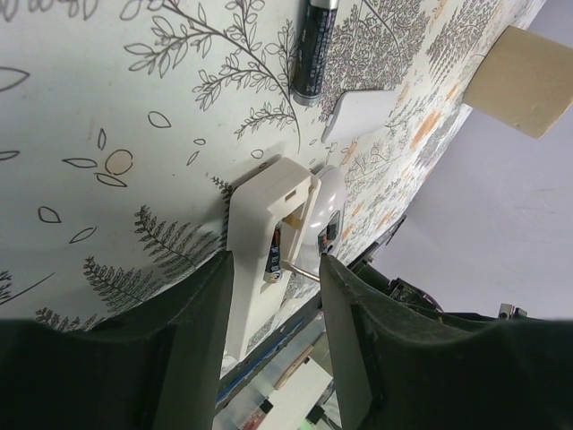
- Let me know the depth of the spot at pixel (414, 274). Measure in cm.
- The depth is 87.0 cm.
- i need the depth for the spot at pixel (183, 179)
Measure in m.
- It's roughly 0.108 m from the lens.
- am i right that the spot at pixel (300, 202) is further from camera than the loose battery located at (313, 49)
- Yes
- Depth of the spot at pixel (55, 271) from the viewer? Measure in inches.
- 3.5 in, roughly.
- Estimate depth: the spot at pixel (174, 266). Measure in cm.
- Somewhere near 13.4 cm.
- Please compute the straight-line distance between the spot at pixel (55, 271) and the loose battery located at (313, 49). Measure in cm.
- That's roughly 9.7 cm.
